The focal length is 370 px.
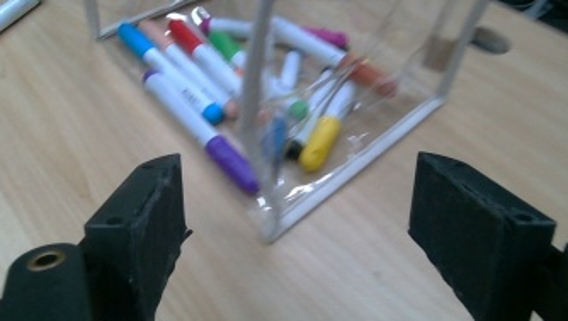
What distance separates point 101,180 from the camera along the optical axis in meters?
0.237

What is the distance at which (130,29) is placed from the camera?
0.994 feet

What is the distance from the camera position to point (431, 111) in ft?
1.015

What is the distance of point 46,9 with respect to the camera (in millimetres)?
334

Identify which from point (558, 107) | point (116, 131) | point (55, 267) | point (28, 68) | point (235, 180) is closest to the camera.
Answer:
point (55, 267)

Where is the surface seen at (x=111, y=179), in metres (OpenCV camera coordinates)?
(-0.114, 0.012, 0.238)

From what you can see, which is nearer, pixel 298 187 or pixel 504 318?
pixel 504 318

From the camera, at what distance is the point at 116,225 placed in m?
0.064

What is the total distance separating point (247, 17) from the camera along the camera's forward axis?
0.363m

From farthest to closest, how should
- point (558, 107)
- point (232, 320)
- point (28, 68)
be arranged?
point (558, 107) → point (28, 68) → point (232, 320)

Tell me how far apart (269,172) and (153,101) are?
0.462 ft

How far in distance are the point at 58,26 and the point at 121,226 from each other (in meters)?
0.341

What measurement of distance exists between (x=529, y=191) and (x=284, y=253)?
0.621 ft

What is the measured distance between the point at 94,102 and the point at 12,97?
0.060 metres

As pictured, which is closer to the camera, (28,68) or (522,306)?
(522,306)

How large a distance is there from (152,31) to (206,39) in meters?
0.055

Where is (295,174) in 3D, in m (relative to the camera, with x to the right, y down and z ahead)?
(0.007, 0.009, 0.259)

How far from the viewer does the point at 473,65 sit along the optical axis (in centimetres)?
36.1

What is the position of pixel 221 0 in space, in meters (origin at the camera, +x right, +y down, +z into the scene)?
(-0.064, -0.166, 0.375)

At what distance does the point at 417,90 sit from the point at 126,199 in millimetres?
303

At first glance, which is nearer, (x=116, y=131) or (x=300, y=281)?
(x=300, y=281)

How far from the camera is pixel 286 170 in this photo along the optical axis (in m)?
0.260

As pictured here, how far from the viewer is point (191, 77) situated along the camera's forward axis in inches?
11.14
